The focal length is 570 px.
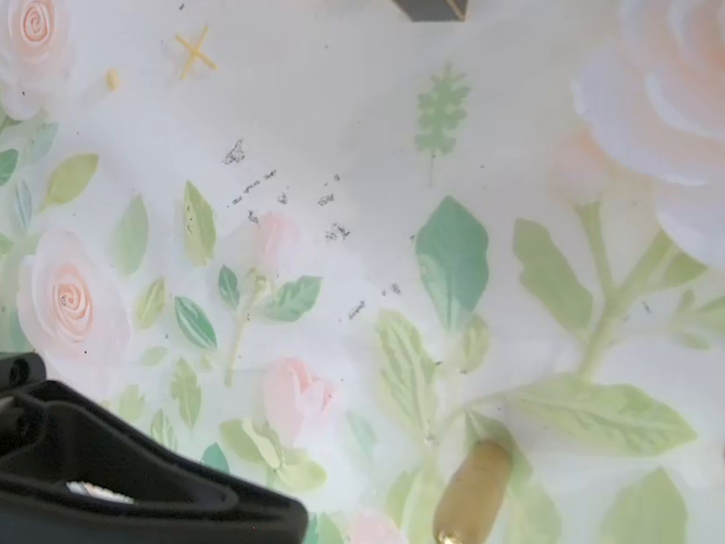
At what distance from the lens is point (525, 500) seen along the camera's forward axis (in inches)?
10.39

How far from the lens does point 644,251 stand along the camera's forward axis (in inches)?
9.51

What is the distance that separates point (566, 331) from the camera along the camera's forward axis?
0.25m

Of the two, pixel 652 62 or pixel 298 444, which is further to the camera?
pixel 298 444

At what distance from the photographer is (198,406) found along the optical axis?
32.2cm

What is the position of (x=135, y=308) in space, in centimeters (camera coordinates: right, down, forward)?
(-14.3, 2.2, 33.2)

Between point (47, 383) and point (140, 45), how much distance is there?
0.24 metres

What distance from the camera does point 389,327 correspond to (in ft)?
0.91

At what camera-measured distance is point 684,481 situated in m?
0.24

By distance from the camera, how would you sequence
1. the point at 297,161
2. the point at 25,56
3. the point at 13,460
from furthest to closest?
1. the point at 25,56
2. the point at 297,161
3. the point at 13,460

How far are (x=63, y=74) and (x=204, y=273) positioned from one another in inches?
6.39

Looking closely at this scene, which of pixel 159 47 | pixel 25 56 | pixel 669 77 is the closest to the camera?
pixel 669 77

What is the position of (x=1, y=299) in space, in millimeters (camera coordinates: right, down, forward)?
(-272, 20, 379)

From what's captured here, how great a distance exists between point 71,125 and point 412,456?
0.912 ft

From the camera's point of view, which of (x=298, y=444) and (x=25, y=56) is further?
(x=25, y=56)

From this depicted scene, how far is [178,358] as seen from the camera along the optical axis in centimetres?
32.4

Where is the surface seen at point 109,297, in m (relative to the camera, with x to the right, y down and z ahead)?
(-0.164, 0.016, 0.340)

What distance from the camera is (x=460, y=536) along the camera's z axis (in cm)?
20.0

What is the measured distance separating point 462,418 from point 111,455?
179mm

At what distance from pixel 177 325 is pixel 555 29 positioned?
0.23 meters

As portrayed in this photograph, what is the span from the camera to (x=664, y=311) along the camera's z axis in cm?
24.1

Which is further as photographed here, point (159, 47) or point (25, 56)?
point (25, 56)

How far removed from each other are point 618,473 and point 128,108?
30.0 centimetres
